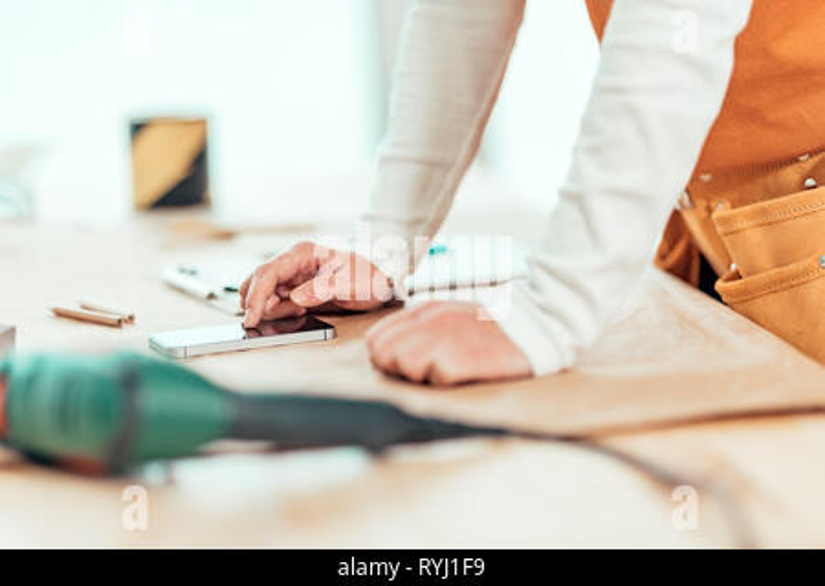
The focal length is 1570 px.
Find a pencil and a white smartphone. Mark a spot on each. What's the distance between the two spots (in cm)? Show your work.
Pencil: pixel (90, 317), depth ≈ 121.1 cm
White smartphone: pixel (241, 337), depth ≈ 111.7 cm
Offset across the image ≈ 12.7 cm
Depth offset = 121.1 - 111.7 = 9.4 cm
Total distance = sqrt(offset across the image^2 + depth offset^2) = sqrt(12.7^2 + 9.4^2) = 15.8 cm
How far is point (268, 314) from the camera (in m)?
1.168
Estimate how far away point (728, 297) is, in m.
1.192
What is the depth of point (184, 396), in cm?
86.8
